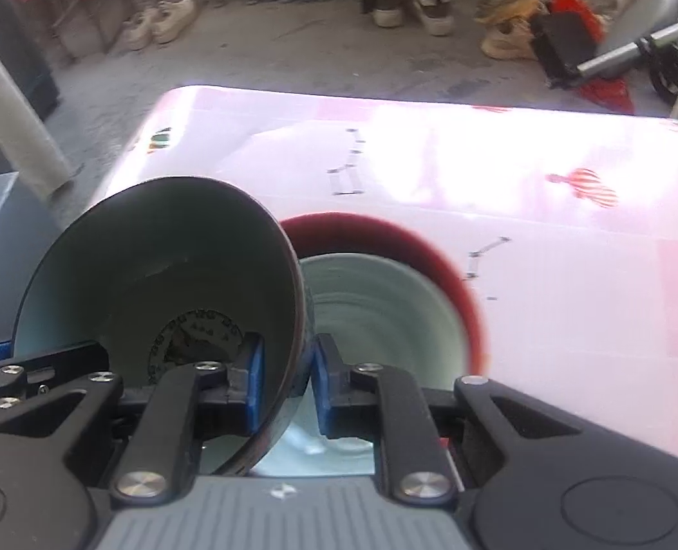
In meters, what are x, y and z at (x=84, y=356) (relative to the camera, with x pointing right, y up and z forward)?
(-0.085, -0.029, 0.146)

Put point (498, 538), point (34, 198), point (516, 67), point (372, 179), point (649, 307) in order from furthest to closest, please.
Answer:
1. point (516, 67)
2. point (34, 198)
3. point (372, 179)
4. point (649, 307)
5. point (498, 538)

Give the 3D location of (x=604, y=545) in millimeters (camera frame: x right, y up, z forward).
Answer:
(33, -33, 46)

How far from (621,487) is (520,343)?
0.973 feet

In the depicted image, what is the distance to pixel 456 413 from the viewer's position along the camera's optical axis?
0.090 m

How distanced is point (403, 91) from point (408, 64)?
0.127m

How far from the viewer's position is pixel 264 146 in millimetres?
483

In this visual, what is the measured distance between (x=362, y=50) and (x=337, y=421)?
1474 mm

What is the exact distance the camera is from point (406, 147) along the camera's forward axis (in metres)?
0.450

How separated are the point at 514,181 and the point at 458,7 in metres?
1.274

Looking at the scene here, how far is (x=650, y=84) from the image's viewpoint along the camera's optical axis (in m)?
1.142

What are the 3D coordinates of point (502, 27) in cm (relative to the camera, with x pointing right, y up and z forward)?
(50.7, 71.9, 125.0)

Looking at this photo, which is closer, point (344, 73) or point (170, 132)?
point (170, 132)

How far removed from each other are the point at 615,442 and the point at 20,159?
131.2 centimetres

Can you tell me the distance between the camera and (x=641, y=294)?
1.114 ft

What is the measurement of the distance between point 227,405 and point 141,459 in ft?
0.097

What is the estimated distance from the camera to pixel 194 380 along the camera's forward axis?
9.1 centimetres

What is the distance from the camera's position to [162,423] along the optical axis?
0.243 feet

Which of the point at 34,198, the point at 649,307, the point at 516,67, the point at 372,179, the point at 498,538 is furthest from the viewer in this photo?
the point at 516,67

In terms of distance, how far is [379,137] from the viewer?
46.1 cm

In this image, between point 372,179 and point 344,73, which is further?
point 344,73

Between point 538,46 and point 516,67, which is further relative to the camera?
point 516,67

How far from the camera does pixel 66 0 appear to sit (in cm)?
165.7
